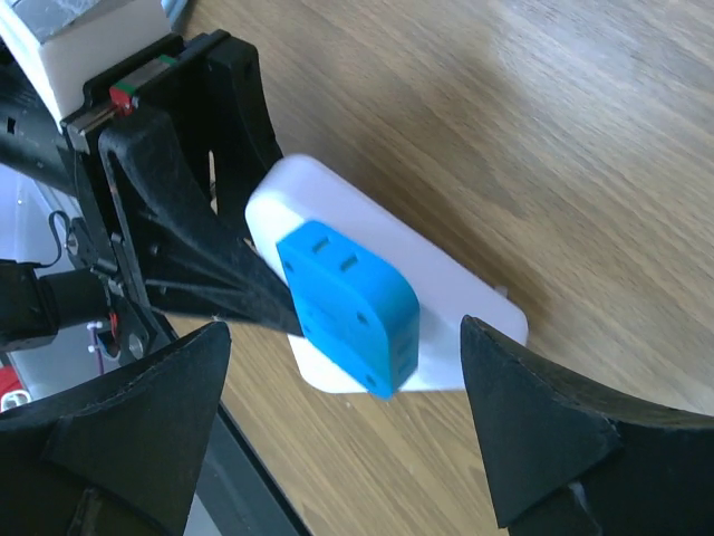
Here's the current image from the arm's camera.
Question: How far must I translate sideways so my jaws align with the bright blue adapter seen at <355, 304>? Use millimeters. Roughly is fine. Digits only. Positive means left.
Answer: -4

